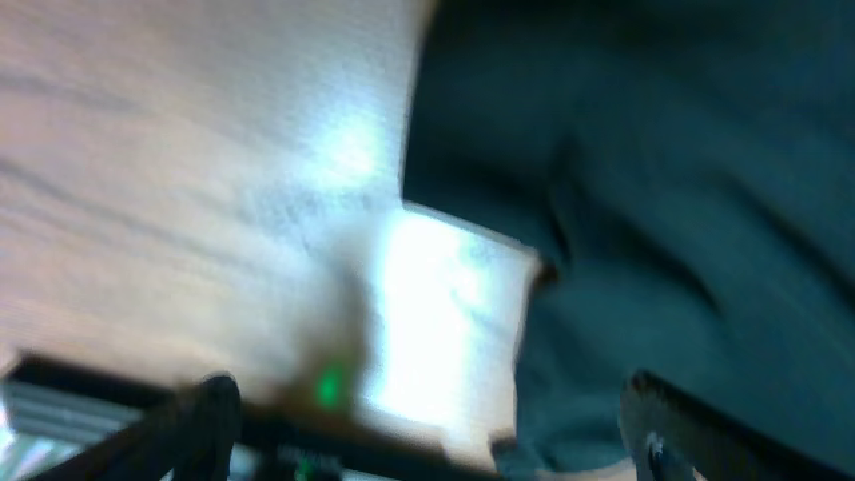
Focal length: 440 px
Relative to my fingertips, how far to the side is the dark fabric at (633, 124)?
0.091m right
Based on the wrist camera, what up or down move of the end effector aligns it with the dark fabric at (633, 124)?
0.034m up
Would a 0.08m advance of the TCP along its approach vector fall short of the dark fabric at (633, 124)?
yes
